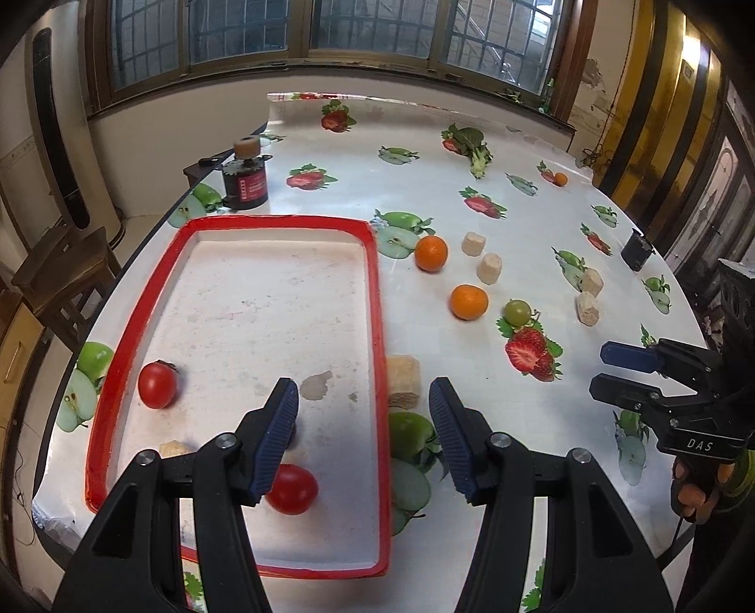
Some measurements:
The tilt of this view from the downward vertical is 39 degrees.
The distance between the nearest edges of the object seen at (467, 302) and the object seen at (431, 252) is 4 centimetres.
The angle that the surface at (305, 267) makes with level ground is 2 degrees.
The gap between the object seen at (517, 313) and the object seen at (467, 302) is 3 centimetres.
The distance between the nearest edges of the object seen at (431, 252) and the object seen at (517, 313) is 7 centimetres.
